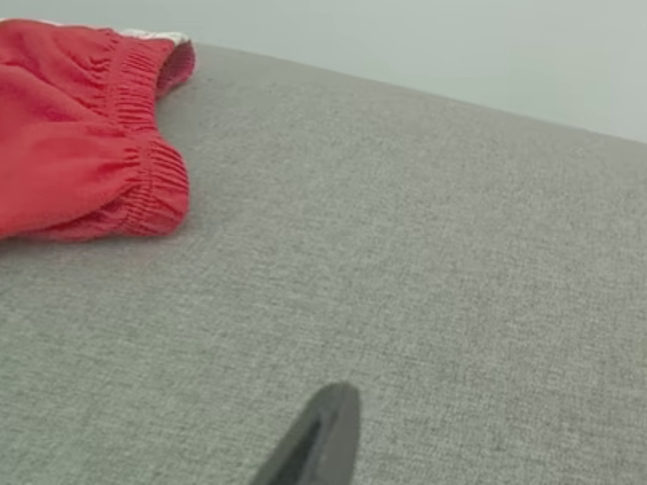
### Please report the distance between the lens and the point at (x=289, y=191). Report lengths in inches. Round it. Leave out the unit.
13

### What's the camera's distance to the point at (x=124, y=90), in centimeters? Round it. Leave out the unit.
35

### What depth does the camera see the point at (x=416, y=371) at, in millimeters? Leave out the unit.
229

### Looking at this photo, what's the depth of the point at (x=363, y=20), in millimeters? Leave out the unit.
613

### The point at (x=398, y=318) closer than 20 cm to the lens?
No.

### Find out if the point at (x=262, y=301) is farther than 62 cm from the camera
No.

